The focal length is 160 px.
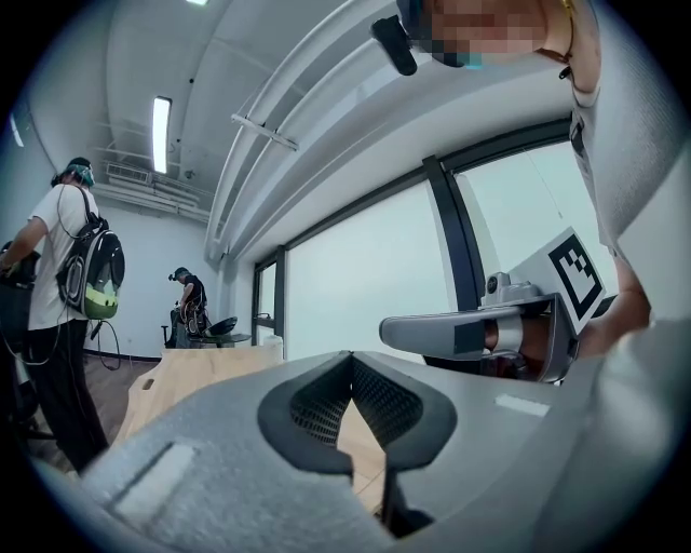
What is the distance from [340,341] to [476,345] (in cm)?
109.7

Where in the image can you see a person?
(59, 325)

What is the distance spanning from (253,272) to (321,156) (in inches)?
81.46

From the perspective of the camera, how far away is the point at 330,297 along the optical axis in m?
1.21

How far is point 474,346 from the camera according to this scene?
3.30 inches

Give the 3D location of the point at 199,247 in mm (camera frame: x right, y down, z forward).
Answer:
(-2898, -467, 2483)

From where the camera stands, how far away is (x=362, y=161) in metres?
0.76

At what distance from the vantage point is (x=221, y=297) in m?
2.38

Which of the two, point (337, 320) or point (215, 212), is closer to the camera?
point (337, 320)

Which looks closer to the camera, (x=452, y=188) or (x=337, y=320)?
(x=452, y=188)

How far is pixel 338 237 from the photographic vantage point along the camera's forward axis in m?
1.26

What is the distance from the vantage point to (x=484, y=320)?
0.09 m

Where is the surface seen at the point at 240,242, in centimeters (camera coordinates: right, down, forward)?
(-157.8, -42.9, 209.3)

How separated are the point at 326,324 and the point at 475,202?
47.63 inches

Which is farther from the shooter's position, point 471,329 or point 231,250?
point 231,250

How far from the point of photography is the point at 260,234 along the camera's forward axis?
5.163 feet

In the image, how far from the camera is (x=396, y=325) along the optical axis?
119mm

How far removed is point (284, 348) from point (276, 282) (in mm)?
704
